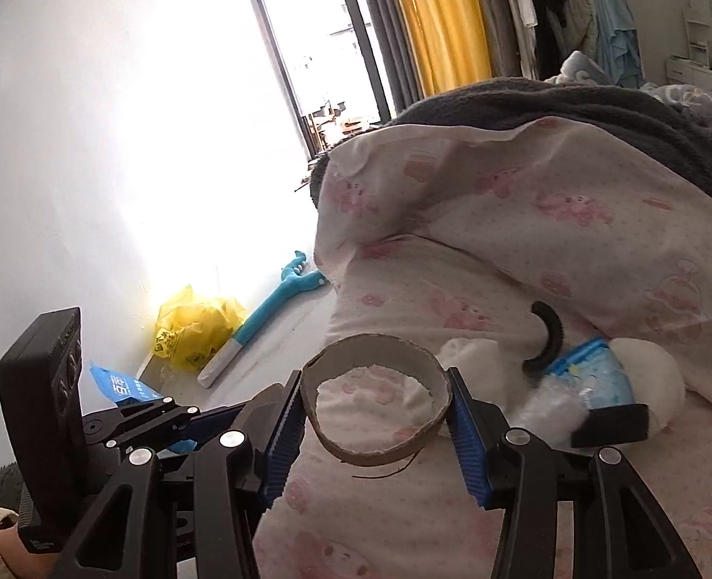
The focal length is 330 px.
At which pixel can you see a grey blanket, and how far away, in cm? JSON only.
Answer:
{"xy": [614, 112], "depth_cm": 21.6}

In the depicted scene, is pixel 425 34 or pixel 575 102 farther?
pixel 425 34

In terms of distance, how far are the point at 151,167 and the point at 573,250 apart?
51.21 inches

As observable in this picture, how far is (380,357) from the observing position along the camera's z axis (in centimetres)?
12.8

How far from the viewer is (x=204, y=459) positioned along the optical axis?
67 millimetres

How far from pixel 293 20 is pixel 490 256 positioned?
2488 mm

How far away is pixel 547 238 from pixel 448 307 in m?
0.103

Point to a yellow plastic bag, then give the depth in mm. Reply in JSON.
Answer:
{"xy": [189, 331], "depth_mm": 927}

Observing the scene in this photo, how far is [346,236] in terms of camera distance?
368mm

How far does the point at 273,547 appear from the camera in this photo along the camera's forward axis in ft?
0.518

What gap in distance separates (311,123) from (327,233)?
88.56 inches

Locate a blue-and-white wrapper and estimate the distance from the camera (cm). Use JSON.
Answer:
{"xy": [588, 373], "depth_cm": 15.4}

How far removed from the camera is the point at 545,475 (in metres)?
0.057

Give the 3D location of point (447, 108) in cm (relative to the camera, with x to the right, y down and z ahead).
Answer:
(9.0, -18.3, 28.3)

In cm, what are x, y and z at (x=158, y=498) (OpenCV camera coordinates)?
(-4.9, 5.1, 5.7)

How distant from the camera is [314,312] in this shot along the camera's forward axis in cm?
105.2

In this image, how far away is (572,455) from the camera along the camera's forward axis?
6.7 centimetres

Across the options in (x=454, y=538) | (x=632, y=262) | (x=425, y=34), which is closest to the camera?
(x=454, y=538)

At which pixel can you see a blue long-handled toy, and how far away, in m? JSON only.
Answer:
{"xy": [280, 298], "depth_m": 1.115}

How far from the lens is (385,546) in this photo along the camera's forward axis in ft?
0.449

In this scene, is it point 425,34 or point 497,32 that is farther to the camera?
point 425,34

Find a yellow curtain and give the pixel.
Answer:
(439, 11)
